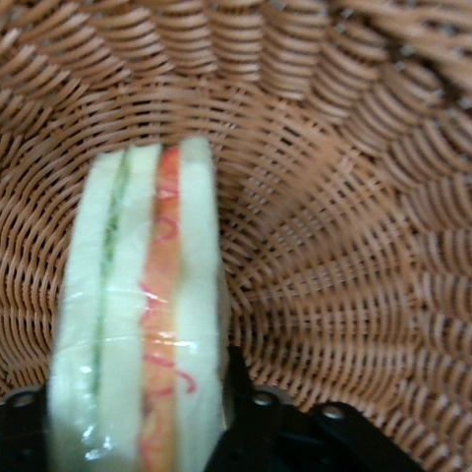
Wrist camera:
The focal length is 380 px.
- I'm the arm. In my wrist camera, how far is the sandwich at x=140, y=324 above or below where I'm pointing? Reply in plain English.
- Around 1.5 inches up, I think.
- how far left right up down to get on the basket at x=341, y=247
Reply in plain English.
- Move the gripper 3.0 inches right and 2.0 inches up.
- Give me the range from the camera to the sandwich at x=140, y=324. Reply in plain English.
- About 4.2 inches from the camera.
